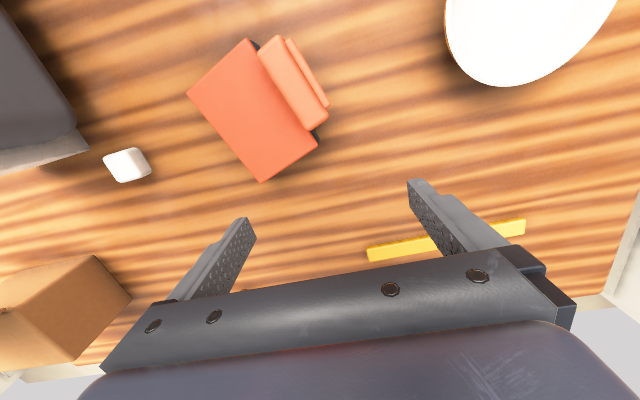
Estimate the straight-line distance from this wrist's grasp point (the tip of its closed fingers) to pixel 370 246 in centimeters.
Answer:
14.4

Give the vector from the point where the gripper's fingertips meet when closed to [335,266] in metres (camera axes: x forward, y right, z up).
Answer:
(0.143, 0.017, -0.080)

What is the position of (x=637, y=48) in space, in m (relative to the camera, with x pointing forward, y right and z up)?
(0.185, 0.261, 0.125)

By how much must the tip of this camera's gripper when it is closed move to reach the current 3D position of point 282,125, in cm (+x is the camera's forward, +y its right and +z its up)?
(3.4, -3.6, 7.1)

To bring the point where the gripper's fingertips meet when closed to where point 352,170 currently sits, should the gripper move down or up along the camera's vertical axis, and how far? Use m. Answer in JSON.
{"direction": "up", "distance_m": 0.039}

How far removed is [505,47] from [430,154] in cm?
9.7

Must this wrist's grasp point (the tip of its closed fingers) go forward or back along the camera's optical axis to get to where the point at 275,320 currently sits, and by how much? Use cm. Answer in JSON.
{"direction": "back", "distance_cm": 9.8}

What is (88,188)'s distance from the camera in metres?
0.262

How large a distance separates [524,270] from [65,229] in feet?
1.468

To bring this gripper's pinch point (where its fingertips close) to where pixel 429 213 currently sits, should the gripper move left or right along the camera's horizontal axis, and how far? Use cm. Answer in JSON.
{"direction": "right", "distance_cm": 5.0}

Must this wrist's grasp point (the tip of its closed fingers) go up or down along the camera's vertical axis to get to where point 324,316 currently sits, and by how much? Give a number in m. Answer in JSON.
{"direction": "down", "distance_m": 0.021}

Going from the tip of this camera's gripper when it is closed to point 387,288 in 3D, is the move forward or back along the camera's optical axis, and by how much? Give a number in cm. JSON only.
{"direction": "back", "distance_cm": 9.8}

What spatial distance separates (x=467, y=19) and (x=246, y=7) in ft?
0.574

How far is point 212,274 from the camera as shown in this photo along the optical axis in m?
0.111

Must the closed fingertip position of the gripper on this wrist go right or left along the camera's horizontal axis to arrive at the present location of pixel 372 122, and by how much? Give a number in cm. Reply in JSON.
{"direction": "right", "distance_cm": 4.7}

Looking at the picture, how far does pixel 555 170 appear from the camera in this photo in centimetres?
23.1

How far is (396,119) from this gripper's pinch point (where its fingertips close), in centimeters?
12.5

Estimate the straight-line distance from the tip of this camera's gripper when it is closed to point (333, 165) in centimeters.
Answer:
9.4

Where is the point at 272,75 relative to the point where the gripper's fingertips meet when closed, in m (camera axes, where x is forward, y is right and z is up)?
(0.002, -0.037, 0.096)

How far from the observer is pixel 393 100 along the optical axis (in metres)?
0.209
